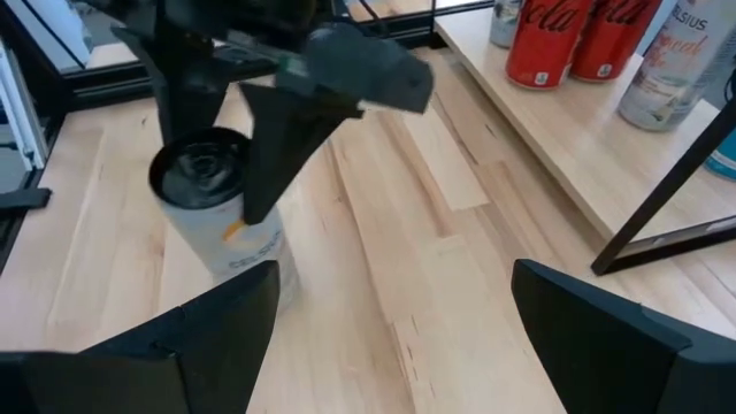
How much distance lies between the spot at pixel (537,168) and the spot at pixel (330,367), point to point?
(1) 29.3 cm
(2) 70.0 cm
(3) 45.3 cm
1
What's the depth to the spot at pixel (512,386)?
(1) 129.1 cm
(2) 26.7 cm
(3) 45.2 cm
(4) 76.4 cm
2
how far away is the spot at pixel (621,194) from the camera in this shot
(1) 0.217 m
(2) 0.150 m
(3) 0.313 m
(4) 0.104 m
3
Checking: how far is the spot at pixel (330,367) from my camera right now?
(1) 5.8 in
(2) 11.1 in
2
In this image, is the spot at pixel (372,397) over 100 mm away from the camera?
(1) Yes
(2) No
1
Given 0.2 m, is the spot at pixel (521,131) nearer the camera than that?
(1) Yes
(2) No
2
